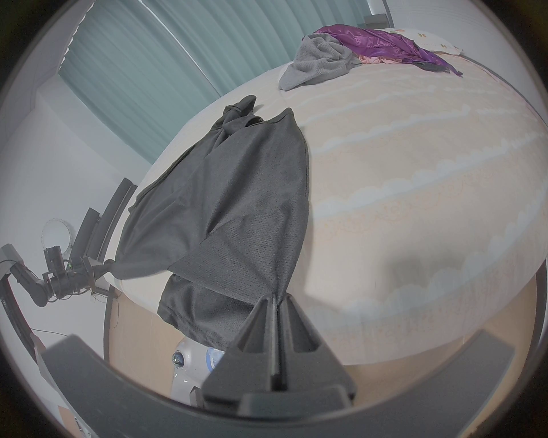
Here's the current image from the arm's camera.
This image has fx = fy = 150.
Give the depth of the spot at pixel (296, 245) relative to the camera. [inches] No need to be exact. 4
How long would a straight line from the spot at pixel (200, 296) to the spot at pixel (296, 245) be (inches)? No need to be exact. 4
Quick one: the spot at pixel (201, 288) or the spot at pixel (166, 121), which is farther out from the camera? spot at pixel (166, 121)
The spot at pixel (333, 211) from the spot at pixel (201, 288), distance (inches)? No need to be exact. 5
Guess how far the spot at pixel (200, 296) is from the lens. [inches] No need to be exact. 5
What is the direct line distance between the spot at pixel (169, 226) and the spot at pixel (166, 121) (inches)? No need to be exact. 81
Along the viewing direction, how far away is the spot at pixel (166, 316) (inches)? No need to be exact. 5
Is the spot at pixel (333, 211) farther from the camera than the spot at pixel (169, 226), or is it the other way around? spot at pixel (169, 226)
